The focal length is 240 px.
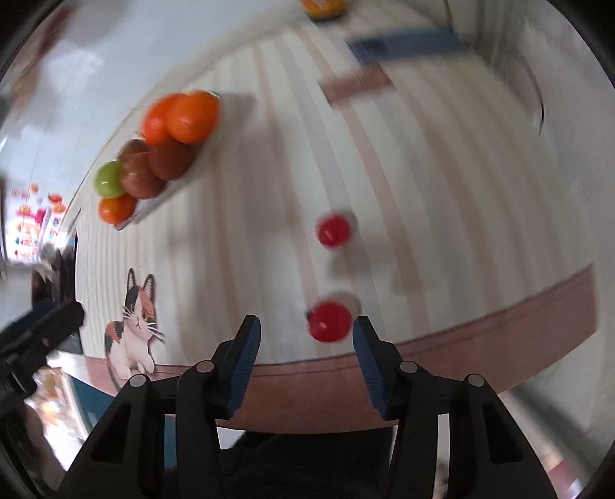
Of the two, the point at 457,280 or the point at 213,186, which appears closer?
the point at 457,280

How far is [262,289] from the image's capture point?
21.1 cm

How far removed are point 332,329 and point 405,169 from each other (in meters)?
0.141

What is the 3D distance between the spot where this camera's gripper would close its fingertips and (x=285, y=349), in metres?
0.082

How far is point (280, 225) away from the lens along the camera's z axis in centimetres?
21.1

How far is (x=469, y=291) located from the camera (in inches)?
5.84

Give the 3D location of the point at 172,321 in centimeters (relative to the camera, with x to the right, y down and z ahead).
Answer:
(-16.7, 7.5, 25.6)

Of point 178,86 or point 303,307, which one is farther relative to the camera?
point 178,86

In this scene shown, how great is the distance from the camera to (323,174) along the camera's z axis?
0.201 meters

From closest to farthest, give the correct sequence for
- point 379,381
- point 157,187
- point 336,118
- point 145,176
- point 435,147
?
point 379,381 < point 435,147 < point 336,118 < point 145,176 < point 157,187

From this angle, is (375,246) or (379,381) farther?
(375,246)

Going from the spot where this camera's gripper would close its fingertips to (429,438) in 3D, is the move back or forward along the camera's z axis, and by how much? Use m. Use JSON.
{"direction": "back", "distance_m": 0.086}

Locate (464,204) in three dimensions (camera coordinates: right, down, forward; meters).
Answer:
(0.125, -0.045, 0.155)

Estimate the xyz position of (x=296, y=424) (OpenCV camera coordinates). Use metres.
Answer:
(-0.008, 0.155, 0.186)

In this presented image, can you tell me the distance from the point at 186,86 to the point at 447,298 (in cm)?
51.9

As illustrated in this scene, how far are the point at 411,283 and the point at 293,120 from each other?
0.643 feet

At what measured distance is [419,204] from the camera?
169 millimetres

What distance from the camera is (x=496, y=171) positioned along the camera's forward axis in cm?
14.4

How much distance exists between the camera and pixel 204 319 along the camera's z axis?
0.770 feet

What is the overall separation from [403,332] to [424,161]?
140mm

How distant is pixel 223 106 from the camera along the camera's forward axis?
266mm

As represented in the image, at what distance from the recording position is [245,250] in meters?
0.222

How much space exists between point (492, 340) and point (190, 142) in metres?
0.340

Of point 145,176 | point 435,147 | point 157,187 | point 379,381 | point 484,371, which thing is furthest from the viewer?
point 157,187

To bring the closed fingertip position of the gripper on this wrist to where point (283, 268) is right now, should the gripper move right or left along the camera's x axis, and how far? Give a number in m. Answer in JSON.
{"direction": "left", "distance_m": 0.021}

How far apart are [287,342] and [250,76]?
1.127ft

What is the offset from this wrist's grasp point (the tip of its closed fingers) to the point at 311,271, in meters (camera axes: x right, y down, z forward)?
(0.004, -0.028, 0.067)
